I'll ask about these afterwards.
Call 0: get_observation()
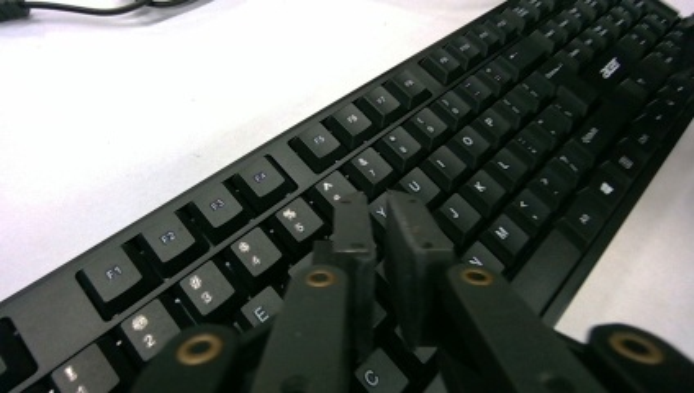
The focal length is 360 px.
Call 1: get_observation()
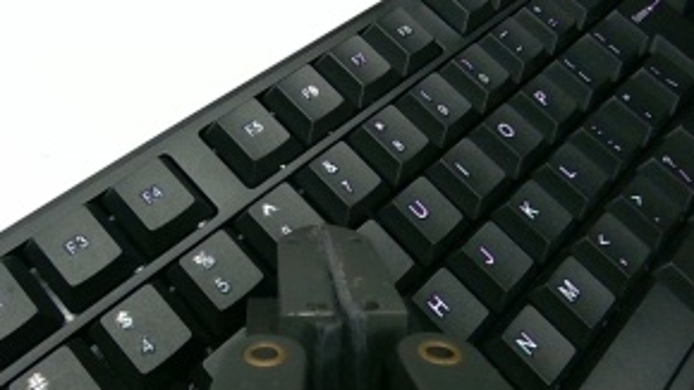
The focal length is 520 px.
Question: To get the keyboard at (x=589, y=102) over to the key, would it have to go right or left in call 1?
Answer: Left

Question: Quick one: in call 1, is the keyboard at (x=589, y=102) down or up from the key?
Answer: Up

